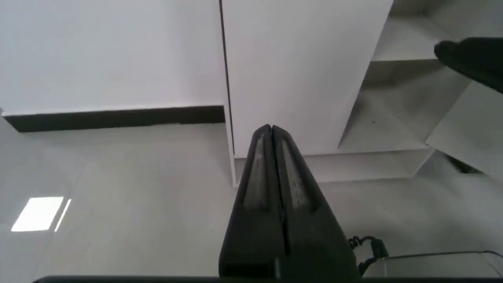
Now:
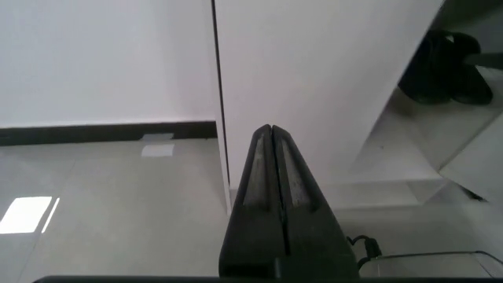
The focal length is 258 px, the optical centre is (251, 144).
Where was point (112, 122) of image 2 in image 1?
[127, 108]
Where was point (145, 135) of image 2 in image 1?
[156, 120]
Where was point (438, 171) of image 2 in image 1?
[424, 141]
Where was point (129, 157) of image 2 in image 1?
[142, 141]
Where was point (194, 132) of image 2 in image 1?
[201, 117]
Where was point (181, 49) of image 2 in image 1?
[188, 37]
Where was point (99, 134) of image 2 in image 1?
[115, 121]
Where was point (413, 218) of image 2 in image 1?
[406, 190]
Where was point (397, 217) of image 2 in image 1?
[390, 189]
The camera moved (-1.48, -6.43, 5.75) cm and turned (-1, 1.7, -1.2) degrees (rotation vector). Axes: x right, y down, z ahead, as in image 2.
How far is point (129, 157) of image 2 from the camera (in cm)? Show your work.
In image 1: (142, 141)
Lens distortion: small
With the camera's turn undone = (142, 141) rotated by (1, -1.7, 1.2) degrees = (133, 134)
Shift in y = 134 - 157 = -23 px
Pixels from centre = 134 - 144 = -10 px
Depth = (focal length × move down - pixels from centre × move ahead) / shift = (258 × (-6.43) - (-10) × 5.75) / (-23) = (-1658.94 - (-57.5)) / (-23) = -1601.44 / (-23) = 69.6 cm
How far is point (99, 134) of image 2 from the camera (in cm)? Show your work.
In image 1: (115, 121)
Lens distortion: small
With the camera's turn undone = (115, 121) rotated by (1, -1.7, 1.2) degrees = (105, 113)
Shift in y = 113 - 134 = -21 px
Pixels from centre = 113 - 144 = -31 px
Depth = (focal length × move down - pixels from centre × move ahead) / shift = (258 × (-6.43) - (-31) × 5.75) / (-21) = (-1658.94 - (-178.25)) / (-21) = -1480.69 / (-21) = 70.5 cm
